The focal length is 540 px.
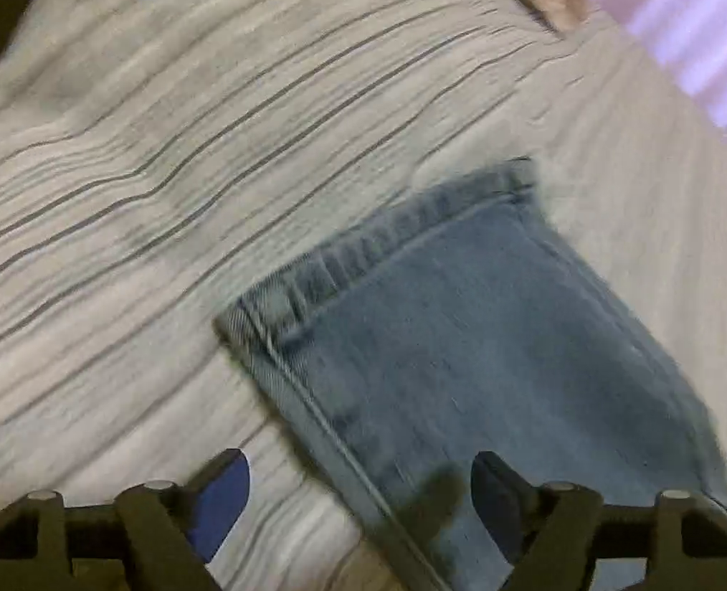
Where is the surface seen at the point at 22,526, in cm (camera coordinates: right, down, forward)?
(-6.1, 3.9, 7.5)

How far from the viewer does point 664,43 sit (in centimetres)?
109.1

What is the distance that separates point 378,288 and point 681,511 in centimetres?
11.5

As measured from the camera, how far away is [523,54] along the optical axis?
0.338 m

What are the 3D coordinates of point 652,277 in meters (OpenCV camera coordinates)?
(0.181, -0.014, 0.306)

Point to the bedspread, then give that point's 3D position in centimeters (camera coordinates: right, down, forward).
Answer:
(84, 176), at (-8.0, -3.6, 13.9)

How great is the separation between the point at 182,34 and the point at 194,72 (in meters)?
0.015

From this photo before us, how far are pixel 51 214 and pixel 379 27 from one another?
141mm

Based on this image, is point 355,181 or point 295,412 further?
point 355,181

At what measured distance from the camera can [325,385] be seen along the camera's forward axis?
0.494 feet

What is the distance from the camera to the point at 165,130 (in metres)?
0.149

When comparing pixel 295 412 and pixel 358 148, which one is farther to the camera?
pixel 358 148

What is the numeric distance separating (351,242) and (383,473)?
72 millimetres

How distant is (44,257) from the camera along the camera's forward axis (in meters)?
0.125

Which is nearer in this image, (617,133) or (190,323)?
(190,323)

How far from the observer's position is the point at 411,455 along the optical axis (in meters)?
0.152

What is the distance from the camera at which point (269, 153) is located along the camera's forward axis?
0.523ft

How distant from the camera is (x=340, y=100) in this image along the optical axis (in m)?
0.176
